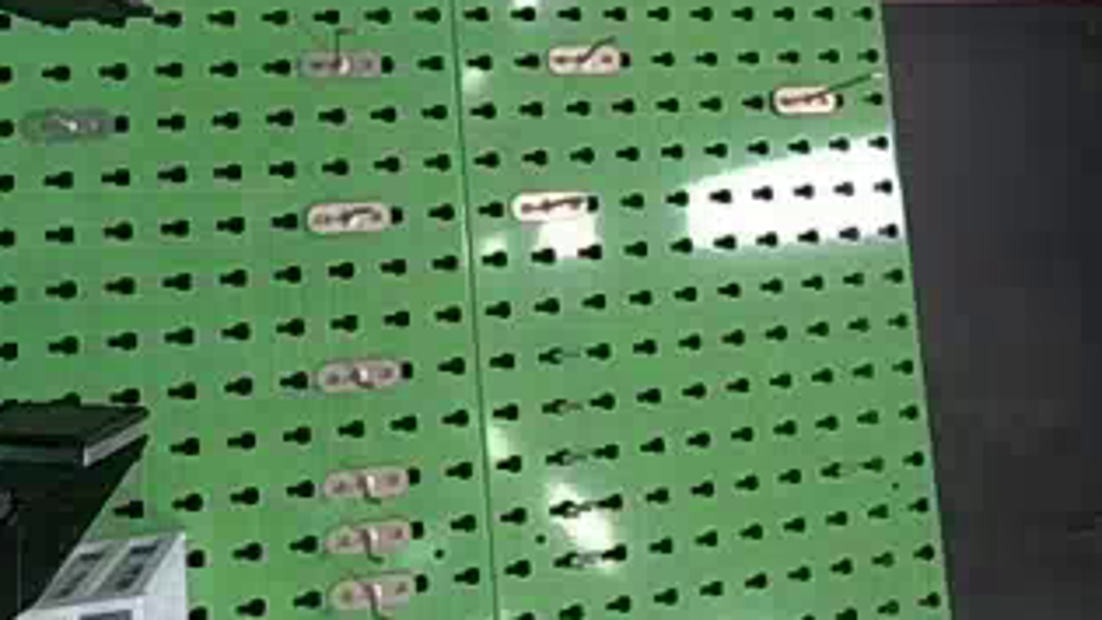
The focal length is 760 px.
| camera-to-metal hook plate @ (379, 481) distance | 702 mm. |
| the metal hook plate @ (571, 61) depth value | 777 mm. |
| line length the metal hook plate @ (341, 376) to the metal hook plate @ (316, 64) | 298 mm. |
